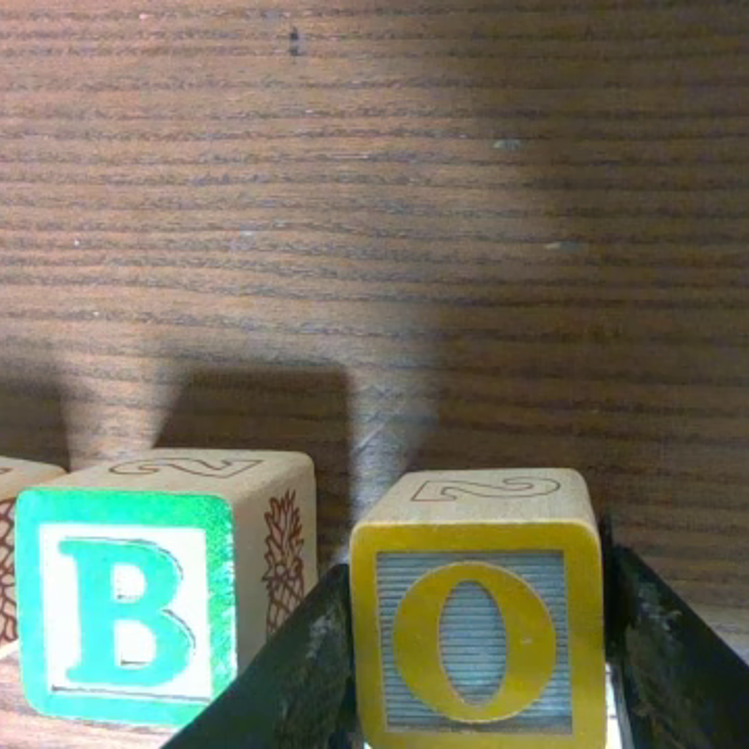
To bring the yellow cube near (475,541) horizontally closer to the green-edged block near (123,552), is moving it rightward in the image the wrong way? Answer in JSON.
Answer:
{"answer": "yes"}
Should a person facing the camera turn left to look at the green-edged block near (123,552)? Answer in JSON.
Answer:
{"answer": "no"}
